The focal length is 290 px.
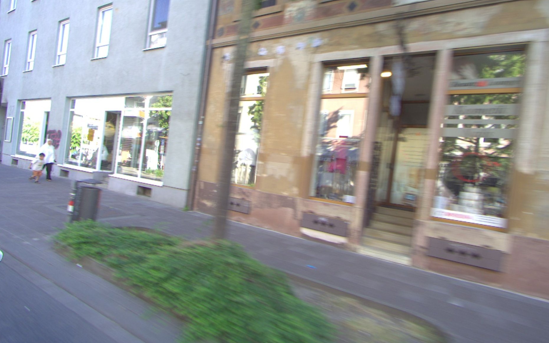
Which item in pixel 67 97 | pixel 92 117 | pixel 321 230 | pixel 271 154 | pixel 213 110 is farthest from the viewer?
pixel 92 117

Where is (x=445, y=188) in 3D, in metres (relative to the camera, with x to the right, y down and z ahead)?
(3.25, 0.30, 5.50)

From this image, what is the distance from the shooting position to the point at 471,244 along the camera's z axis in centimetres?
473

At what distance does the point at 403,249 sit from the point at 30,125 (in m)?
17.3

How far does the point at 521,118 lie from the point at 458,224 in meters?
1.90

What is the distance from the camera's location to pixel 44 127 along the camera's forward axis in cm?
1362

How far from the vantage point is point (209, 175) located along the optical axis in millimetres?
7913

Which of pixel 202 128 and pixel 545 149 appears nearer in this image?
pixel 545 149

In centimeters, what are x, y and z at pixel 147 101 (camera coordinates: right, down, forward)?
(-452, -240, 1036)

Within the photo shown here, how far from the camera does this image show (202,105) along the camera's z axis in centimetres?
809

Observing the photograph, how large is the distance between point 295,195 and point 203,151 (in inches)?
122

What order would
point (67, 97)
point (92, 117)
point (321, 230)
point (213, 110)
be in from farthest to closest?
1. point (92, 117)
2. point (67, 97)
3. point (213, 110)
4. point (321, 230)

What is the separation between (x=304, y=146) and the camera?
254 inches

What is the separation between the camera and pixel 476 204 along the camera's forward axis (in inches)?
202

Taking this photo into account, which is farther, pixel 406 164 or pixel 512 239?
pixel 406 164

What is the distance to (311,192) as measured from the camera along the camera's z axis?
667cm

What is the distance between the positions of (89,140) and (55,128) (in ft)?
5.17

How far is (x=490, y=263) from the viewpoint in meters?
4.53

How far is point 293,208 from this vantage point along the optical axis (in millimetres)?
6462

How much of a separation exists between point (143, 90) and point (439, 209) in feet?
29.2

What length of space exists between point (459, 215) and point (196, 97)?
22.4ft

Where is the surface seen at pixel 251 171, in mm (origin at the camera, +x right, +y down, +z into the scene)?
(-777, 18, 9585)
